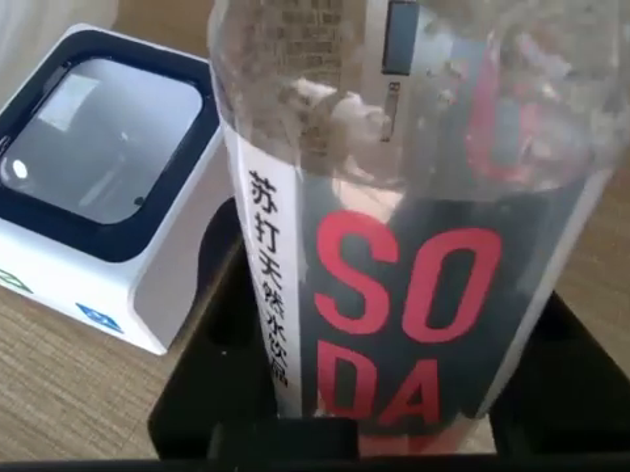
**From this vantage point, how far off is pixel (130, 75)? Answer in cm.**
about 18.0 centimeters

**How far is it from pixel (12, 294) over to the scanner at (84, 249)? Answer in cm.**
about 8.6 centimeters

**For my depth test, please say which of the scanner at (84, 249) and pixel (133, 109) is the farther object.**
pixel (133, 109)

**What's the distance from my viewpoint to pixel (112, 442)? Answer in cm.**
about 16.9 centimeters

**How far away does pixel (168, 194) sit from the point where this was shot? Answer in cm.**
about 15.3 centimeters

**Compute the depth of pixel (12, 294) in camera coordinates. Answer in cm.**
about 20.0 centimeters

